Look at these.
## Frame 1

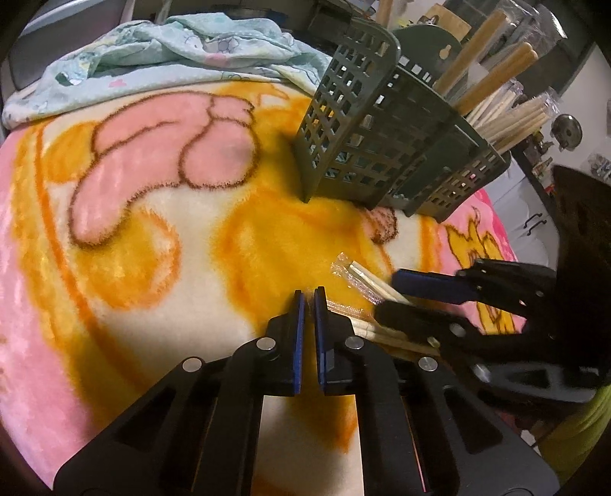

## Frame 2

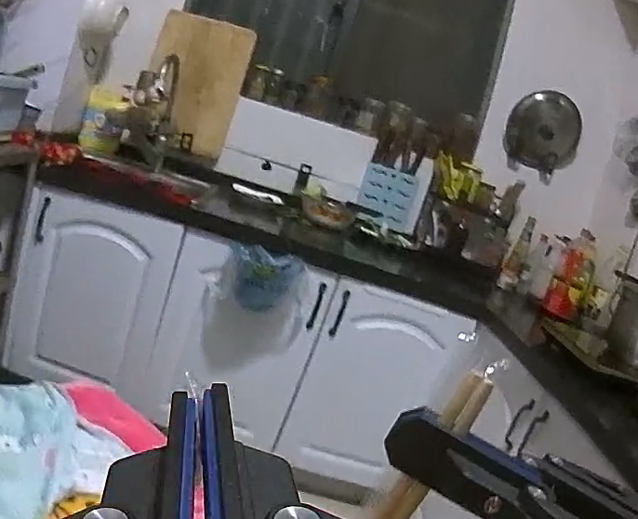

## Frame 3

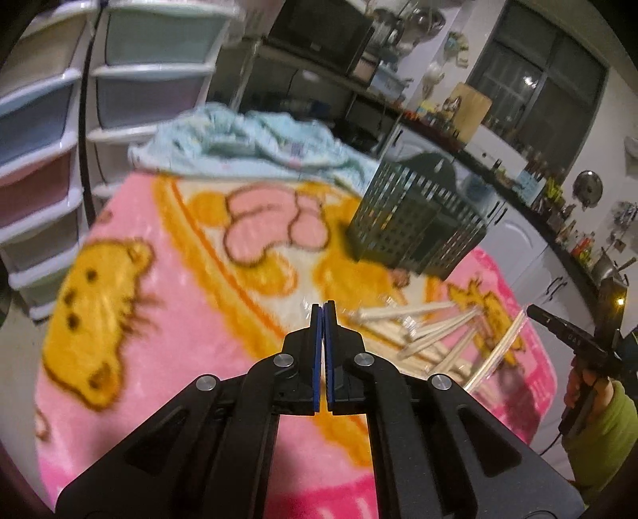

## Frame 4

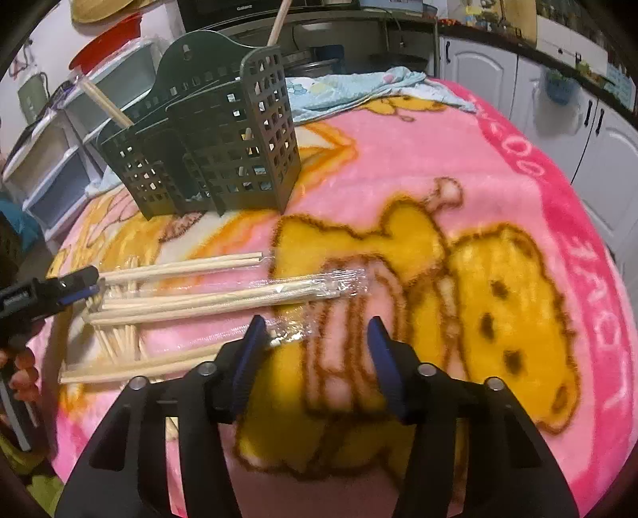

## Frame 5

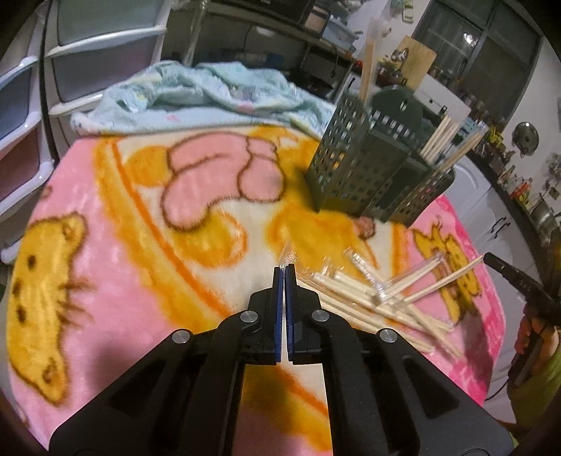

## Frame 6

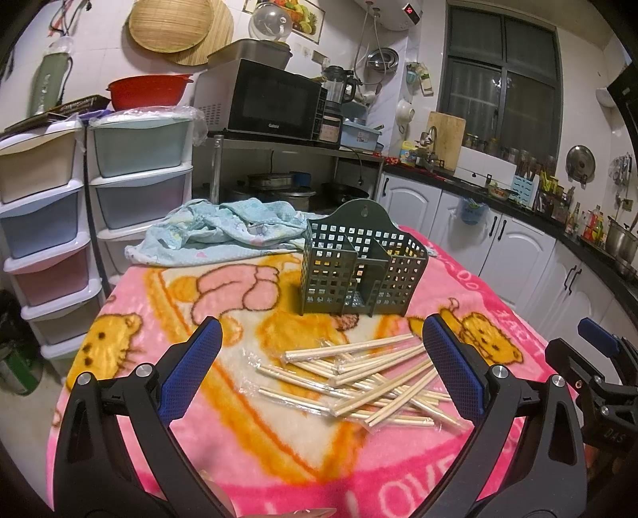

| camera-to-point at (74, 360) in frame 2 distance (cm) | 148 |
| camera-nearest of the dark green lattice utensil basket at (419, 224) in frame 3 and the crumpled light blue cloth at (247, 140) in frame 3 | dark green lattice utensil basket |
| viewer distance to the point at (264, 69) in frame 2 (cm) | 192 |
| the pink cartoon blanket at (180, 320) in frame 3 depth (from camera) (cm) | 16 |
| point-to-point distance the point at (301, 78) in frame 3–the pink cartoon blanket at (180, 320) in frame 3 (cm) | 130 |
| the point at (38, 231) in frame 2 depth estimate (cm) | 138 |
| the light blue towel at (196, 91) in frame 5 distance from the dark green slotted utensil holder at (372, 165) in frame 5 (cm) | 27 |
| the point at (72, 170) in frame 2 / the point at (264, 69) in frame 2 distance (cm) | 84 |
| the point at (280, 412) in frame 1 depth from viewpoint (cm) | 9 |
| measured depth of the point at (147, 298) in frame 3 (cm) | 16 |
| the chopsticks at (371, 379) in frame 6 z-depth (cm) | 25 |
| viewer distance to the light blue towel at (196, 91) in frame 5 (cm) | 27 |
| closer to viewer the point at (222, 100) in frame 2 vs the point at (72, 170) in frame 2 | point at (72, 170) in frame 2 |
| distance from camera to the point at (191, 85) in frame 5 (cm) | 27 |
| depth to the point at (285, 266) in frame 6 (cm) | 46 |
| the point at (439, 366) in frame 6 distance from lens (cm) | 9 |
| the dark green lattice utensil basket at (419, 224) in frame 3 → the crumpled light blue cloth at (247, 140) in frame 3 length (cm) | 29 |
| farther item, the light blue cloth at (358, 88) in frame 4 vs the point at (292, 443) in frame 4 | light blue cloth at (358, 88) in frame 4 |
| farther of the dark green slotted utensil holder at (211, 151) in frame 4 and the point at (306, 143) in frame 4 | point at (306, 143) in frame 4 |
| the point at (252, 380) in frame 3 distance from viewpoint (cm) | 7 |
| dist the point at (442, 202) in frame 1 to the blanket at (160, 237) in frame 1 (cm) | 24 |
